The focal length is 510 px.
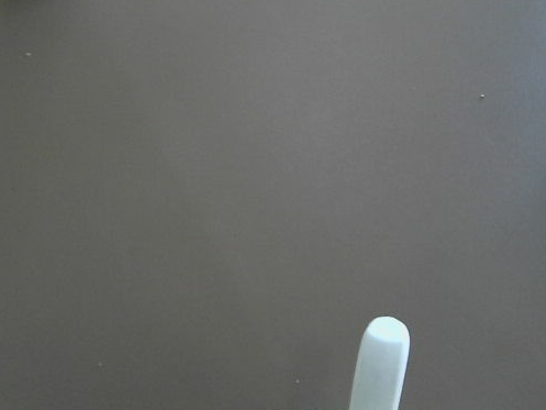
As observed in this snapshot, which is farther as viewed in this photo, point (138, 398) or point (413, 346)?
point (138, 398)

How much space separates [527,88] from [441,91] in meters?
0.052

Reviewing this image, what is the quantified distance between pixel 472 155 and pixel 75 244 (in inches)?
9.77

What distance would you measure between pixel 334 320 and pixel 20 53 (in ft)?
1.172

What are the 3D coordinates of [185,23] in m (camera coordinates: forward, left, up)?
(0.411, 0.071, 0.146)

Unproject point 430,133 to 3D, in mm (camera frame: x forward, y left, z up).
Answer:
(305, -96, 44)

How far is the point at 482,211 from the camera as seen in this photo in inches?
10.69

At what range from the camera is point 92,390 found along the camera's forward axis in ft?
0.900

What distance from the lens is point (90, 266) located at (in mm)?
314

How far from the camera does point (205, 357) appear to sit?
269 mm

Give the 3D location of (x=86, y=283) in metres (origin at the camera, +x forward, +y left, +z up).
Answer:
(0.309, 0.110, -0.046)

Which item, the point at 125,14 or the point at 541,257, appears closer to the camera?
the point at 541,257

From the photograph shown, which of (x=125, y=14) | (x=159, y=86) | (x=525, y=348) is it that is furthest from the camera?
(x=125, y=14)

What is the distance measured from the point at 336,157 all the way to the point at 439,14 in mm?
138

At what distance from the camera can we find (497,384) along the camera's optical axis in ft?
0.750

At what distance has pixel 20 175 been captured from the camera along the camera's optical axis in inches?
14.45

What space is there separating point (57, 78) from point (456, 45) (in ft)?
1.000

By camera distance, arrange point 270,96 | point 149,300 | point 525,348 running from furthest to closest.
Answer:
point 270,96 > point 149,300 > point 525,348

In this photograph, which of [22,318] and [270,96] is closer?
[22,318]

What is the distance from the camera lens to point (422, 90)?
0.322 meters

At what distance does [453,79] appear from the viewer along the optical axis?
1.054 ft

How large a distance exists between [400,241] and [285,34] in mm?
191

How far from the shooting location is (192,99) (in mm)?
366
